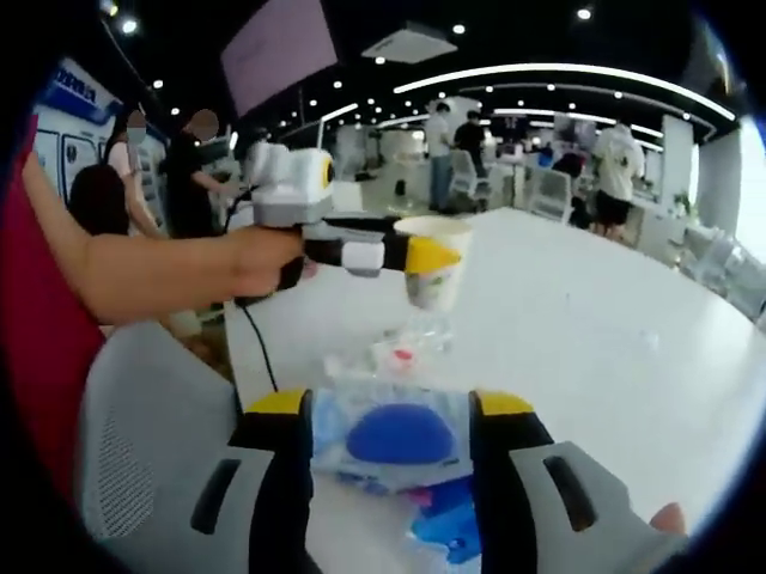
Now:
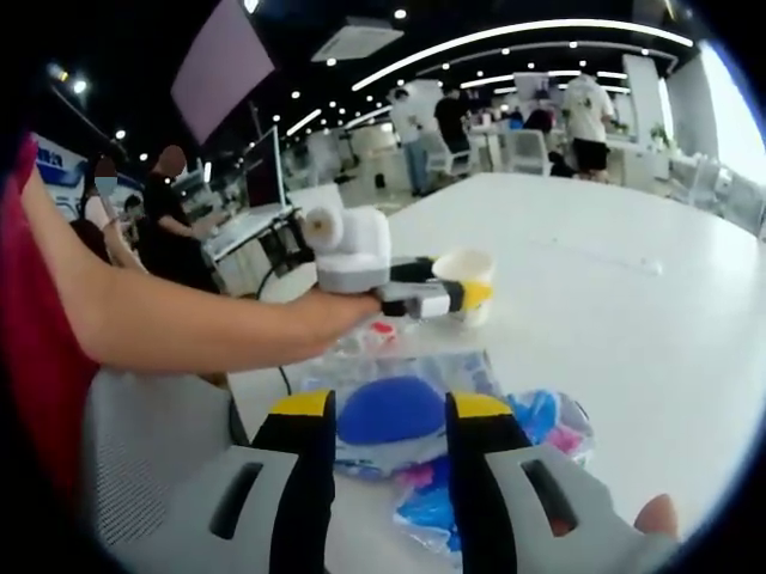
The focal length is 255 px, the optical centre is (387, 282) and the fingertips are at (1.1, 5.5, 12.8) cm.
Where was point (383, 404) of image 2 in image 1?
[395, 428]
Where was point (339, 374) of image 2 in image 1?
[355, 391]
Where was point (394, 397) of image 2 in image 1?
[406, 423]
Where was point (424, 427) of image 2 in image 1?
[430, 455]
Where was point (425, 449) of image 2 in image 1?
[430, 474]
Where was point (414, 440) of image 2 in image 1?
[420, 465]
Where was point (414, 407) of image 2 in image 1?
[423, 435]
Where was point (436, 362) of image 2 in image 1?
[448, 399]
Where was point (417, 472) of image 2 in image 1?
[421, 495]
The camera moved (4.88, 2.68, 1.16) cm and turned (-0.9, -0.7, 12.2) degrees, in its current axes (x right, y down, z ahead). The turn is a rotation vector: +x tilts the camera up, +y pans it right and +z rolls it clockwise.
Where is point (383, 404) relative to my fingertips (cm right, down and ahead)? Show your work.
Same point in image 1: (395, 428)
Lens distortion: too large to triangulate
Depth ≈ 23.1 cm
Right of the camera ≈ -0.4 cm
Down from the camera ≈ 12.2 cm
From the fingertips = (right, down, depth) - fingertips = (-0.4, 12.2, 23.1) - (1.1, 5.5, 12.8) = (-1.5, 6.7, 10.3) cm
Between the fingers? no
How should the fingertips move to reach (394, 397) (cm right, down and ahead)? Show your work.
Same point in image 1: (406, 423)
Lens distortion: too large to triangulate
Depth ≈ 23.4 cm
Right of the camera ≈ 0.6 cm
Down from the camera ≈ 11.5 cm
From the fingertips = (right, down, depth) - fingertips = (0.6, 11.5, 23.4) - (1.1, 5.5, 12.8) = (-0.5, 6.0, 10.6) cm
Between the fingers? no
